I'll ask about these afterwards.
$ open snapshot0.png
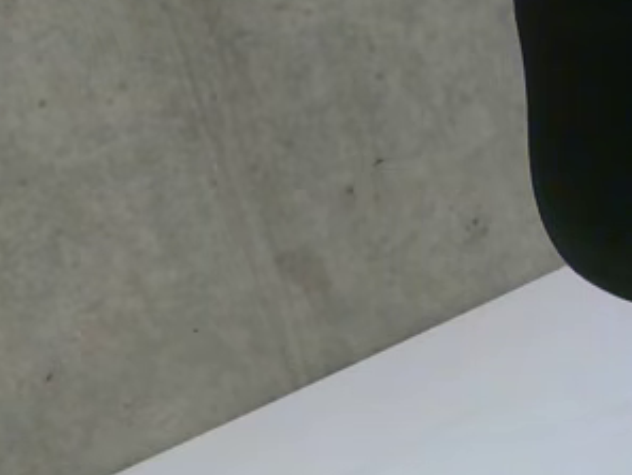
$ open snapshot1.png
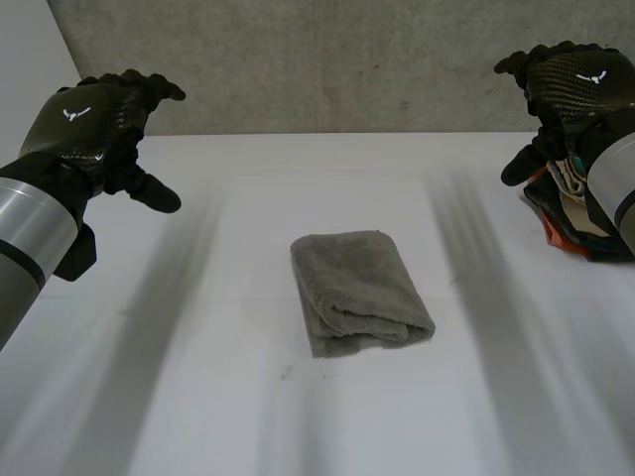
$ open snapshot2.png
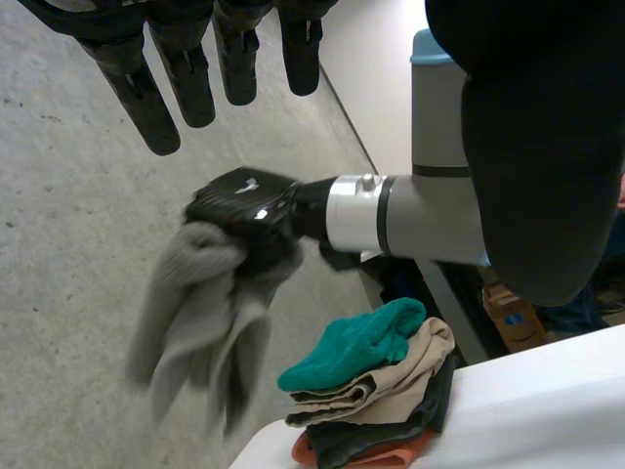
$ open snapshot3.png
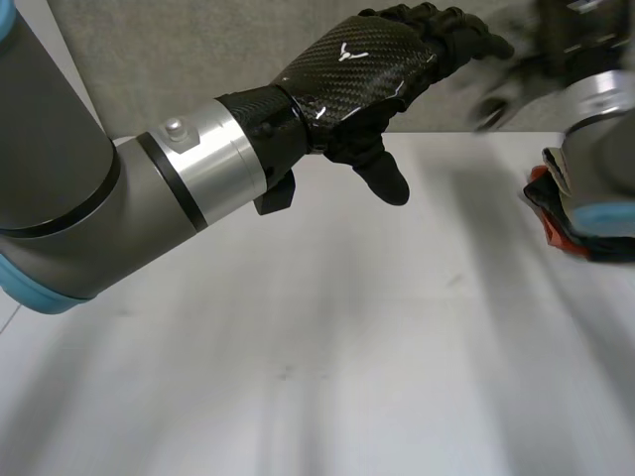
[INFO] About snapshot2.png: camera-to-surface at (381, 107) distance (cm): 236.4
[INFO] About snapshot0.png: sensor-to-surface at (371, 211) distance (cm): 79.3
